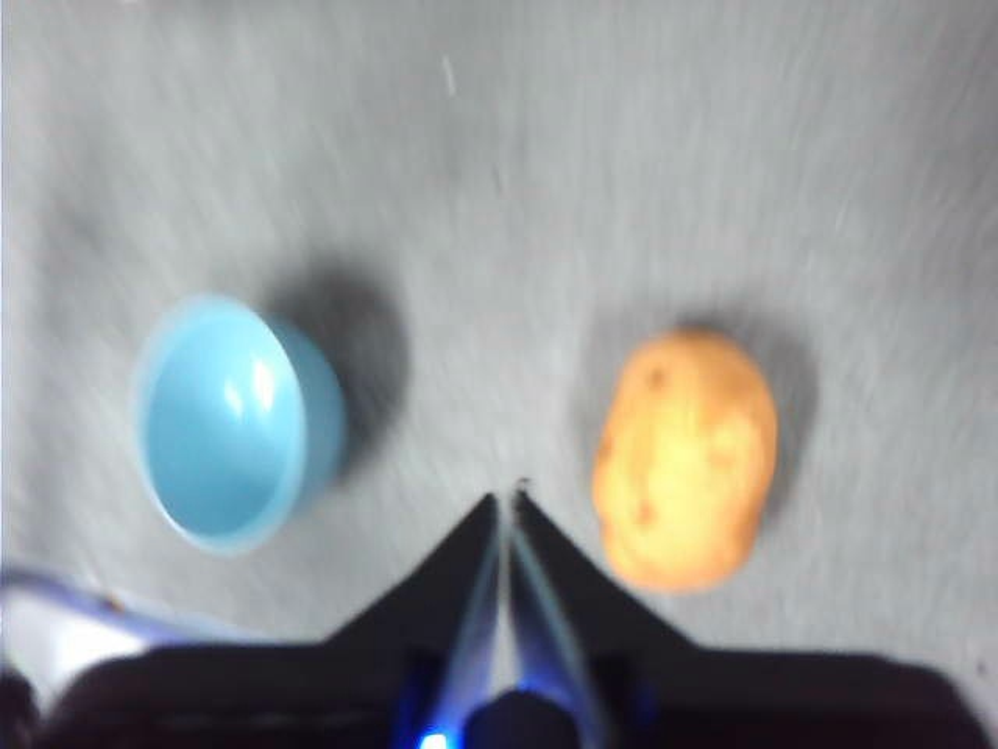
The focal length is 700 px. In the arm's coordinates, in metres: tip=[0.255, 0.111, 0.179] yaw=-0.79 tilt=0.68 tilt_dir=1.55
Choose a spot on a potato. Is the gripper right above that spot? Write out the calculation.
Potato: pixel (685, 459)
Going straight down, the gripper lands at: (682, 481)
Gap right in the picture ≈ 0.001 m
Gap up in the picture ≈ 0.007 m
Picture right, in the arm's axes = (cos(yaw), sin(yaw)) = (cos(-0.79), sin(-0.79)) = (0.704, -0.710)
Picture up, in the arm's axes = (-sin(yaw), cos(yaw)) = (0.710, 0.704)
Move = gap right * picture right + gap up * picture up = 0.001 * (0.704, -0.710) + 0.007 * (0.710, 0.704) = (0.006, 0.004) m
New position = tip + move = (0.255, 0.111) + (0.006, 0.004) = (0.261, 0.115) m
Length of the move = sqrt(0.006^2 + 0.004^2) = 0.007 m
Lined up (within 0.02 m)? 0.007 < 0.02, so yes
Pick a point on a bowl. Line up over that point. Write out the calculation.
Bowl: pixel (234, 423)
Going straight down, the gripper lands at: (682, 481)
Gap right in the picture ≈ -0.268 m
Gap up in the picture ≈ 0.021 m
Picture right, in the arm's axes = (cos(yaw), sin(yaw)) = (cos(-0.79), sin(-0.79)) = (0.704, -0.710)
Picture up, in the arm's axes = (-sin(yaw), cos(yaw)) = (0.710, 0.704)
Move = gap right * picture right + gap up * picture up = -0.268 * (0.704, -0.710) + 0.021 * (0.710, 0.704) = (-0.174, 0.205) m
New position = tip + move = (0.255, 0.111) + (-0.174, 0.205) = (0.081, 0.316) m
Length of the move = sqrt((-0.174)^2 + 0.205^2) = 0.269 m
Lined up already (within 0.02 m)? 0.269 >= 0.02, so no
